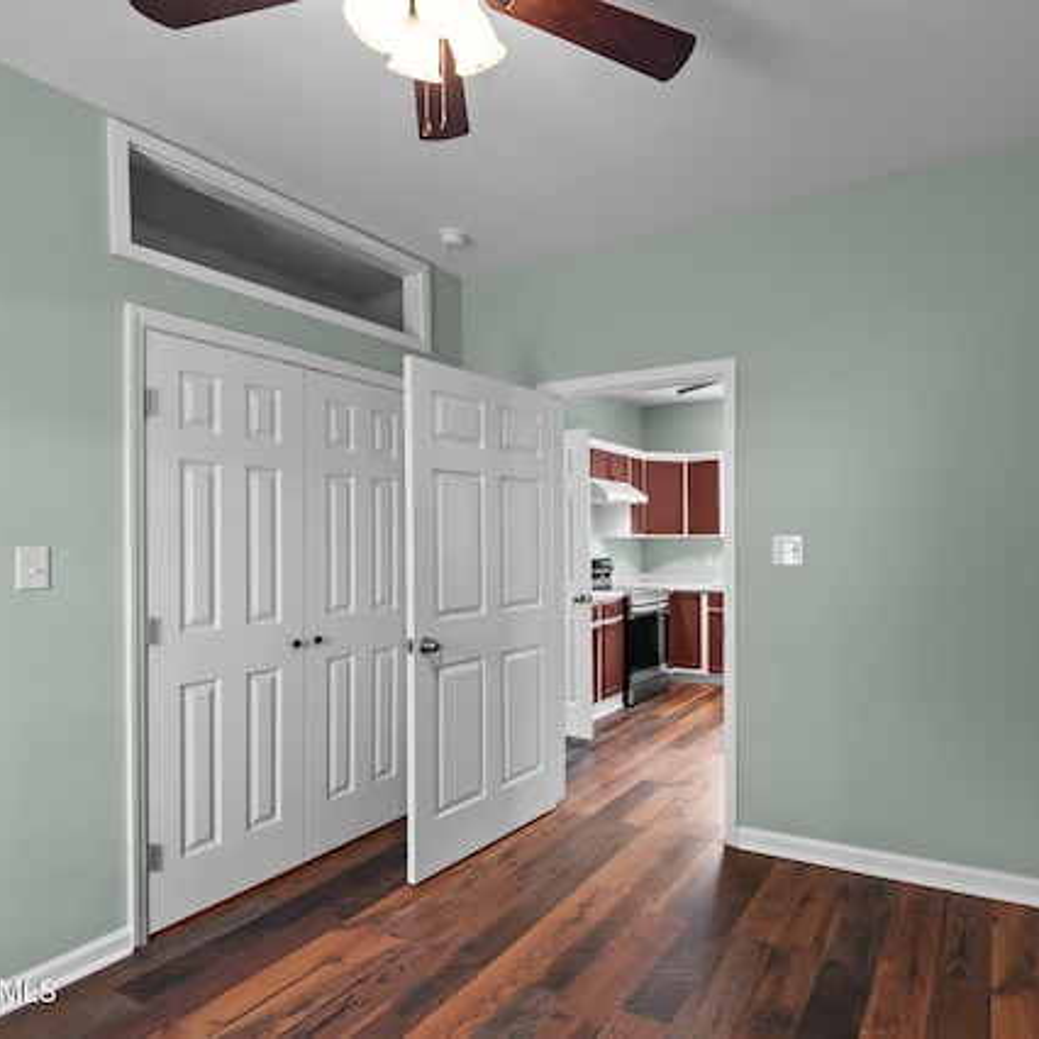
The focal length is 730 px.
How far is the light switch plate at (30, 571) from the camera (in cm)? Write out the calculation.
Endpoints: (32, 545), (32, 591)
Real span ≈ 13.4 cm
Span in pixels = 591 - 545 = 46 px
Distance = focal length * real span / span in pixels = 730 * 13.4 / 46 = 212.7 cm
